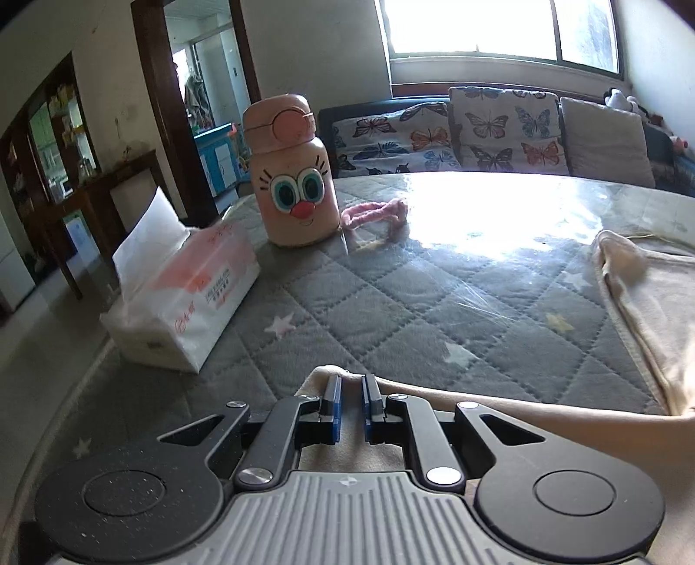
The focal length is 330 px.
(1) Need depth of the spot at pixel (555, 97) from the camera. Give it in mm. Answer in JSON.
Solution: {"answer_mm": 1182}
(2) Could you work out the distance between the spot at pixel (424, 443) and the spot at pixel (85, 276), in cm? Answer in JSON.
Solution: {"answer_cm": 343.0}
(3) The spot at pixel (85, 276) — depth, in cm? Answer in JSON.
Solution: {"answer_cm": 232.2}
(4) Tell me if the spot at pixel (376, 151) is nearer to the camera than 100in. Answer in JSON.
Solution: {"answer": true}
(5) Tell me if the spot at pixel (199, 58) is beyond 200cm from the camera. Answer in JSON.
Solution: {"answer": true}
